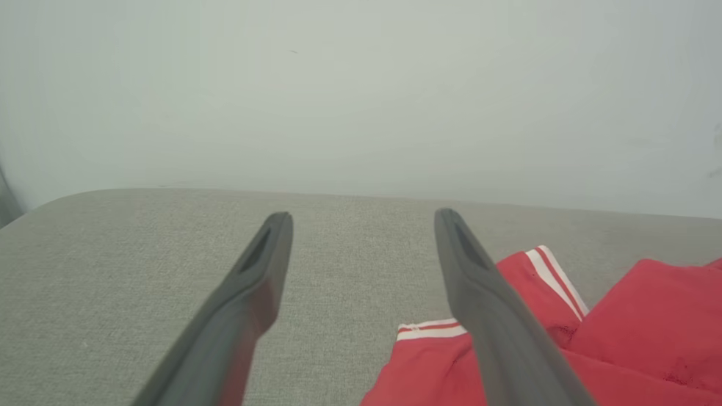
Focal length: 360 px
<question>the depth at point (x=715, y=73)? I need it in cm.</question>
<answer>58.9 centimeters</answer>
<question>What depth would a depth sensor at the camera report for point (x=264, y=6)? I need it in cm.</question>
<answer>54.1 centimeters</answer>
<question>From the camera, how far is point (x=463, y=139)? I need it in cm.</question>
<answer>64.3 centimeters</answer>
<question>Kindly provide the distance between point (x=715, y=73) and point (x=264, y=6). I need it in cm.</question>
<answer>79.4 centimeters</answer>
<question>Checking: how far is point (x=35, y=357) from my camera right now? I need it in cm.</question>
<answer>24.8 centimeters</answer>
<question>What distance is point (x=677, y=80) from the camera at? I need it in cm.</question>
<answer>59.5 centimeters</answer>
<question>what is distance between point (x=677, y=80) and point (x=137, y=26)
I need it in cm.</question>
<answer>91.7 centimeters</answer>
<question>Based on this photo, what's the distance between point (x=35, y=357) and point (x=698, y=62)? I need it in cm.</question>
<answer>95.8 centimeters</answer>
